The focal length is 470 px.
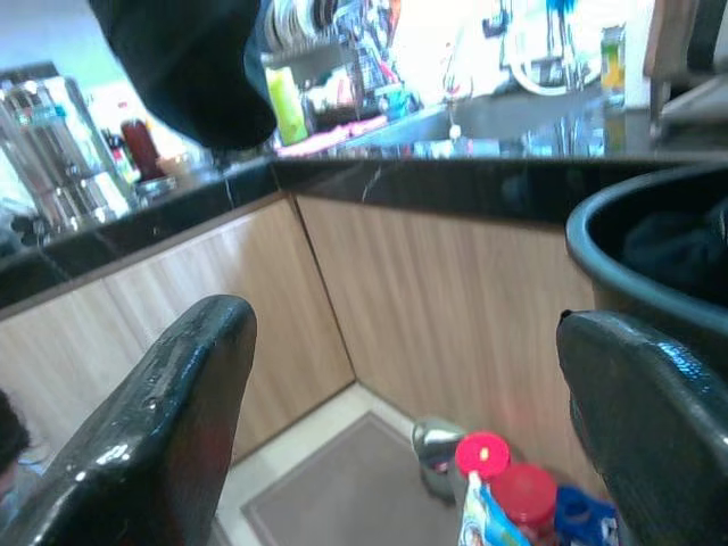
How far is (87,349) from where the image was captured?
3.318 feet

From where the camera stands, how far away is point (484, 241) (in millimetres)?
737

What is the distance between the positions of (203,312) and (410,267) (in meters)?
0.855

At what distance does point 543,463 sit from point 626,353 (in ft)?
2.918

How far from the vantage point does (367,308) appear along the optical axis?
1124 millimetres

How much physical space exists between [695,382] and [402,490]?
3.553 ft

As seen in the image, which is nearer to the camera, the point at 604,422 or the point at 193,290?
the point at 604,422

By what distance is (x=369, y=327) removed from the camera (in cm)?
116.4

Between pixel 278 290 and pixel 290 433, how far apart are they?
411 millimetres

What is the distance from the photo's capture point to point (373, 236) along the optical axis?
0.950m

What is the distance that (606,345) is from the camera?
0.084m

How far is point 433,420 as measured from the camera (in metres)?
1.095

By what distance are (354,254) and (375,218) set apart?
14.8 cm

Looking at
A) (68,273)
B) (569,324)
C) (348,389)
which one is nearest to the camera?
(569,324)

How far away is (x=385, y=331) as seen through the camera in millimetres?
1126

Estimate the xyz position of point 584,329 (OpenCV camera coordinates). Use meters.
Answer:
(0.043, 0.011, 0.092)

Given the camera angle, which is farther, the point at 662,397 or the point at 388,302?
the point at 388,302

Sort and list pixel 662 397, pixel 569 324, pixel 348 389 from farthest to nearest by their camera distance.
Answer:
pixel 348 389, pixel 569 324, pixel 662 397

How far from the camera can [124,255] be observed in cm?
100.3

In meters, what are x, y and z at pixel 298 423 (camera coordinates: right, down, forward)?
(-0.189, 0.424, 1.304)

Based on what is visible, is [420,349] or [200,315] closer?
[200,315]

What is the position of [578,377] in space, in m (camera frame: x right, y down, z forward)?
(0.044, 0.022, 0.096)

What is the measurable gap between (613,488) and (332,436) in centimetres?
122.0
